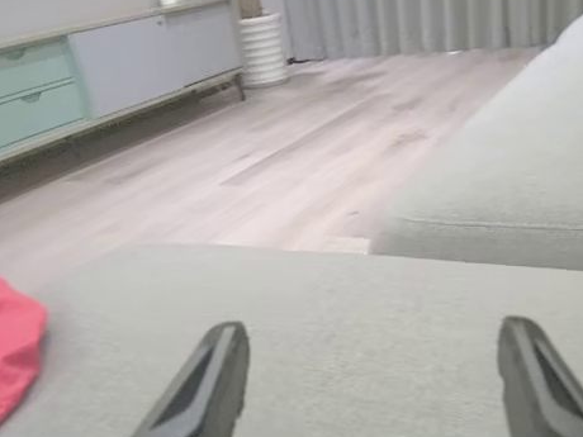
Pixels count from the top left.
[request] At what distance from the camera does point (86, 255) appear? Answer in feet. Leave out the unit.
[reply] 6
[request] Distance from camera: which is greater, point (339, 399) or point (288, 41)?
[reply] point (288, 41)
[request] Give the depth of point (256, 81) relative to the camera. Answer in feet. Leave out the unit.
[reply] 12
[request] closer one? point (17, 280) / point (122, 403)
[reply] point (122, 403)
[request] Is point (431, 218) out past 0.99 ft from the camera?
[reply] yes
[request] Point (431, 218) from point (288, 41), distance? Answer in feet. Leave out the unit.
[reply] 13
